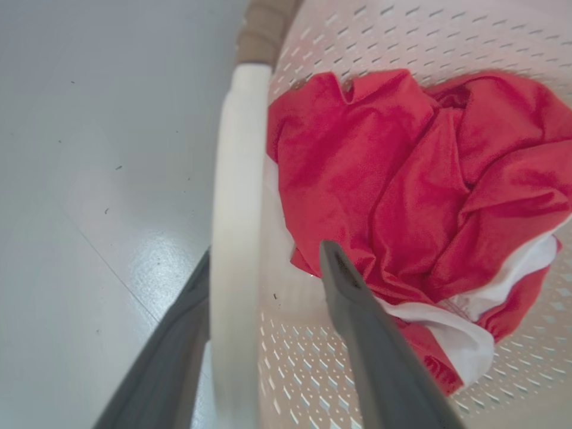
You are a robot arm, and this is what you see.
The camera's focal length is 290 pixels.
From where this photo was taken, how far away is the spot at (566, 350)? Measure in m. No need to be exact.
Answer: The camera is 0.21 m from the spot at (566, 350).
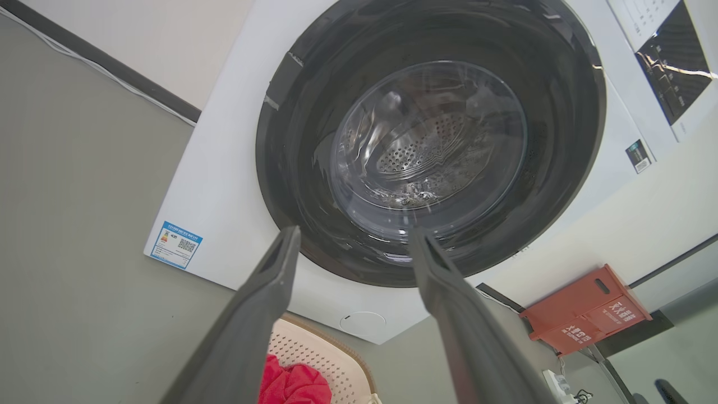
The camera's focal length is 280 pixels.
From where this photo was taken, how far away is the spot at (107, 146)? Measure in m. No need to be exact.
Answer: The camera is 0.65 m from the spot at (107, 146).
